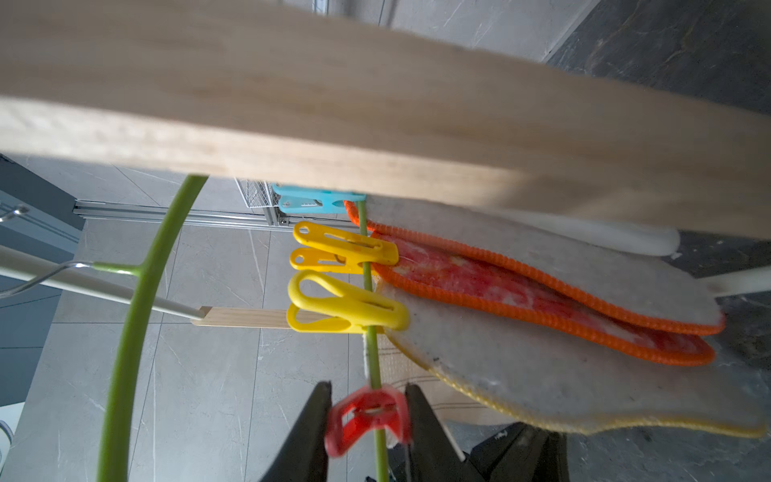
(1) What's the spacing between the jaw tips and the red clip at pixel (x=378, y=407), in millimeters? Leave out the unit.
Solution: 13
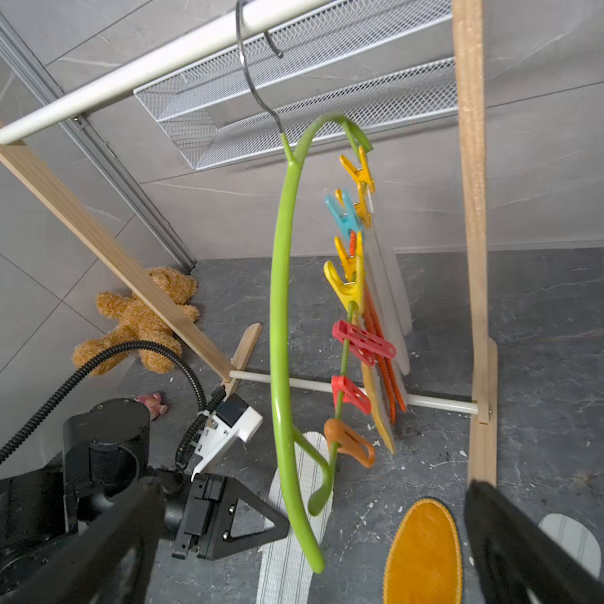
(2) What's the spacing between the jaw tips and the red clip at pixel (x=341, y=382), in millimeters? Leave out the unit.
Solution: 157
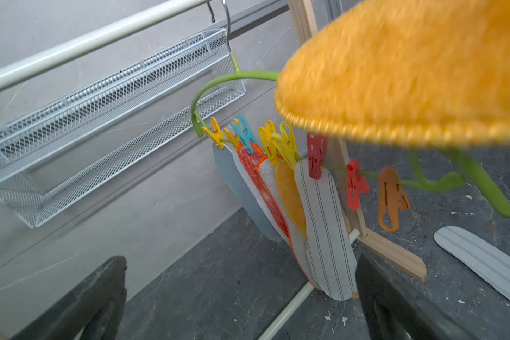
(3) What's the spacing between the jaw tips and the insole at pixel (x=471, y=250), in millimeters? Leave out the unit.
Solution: 449
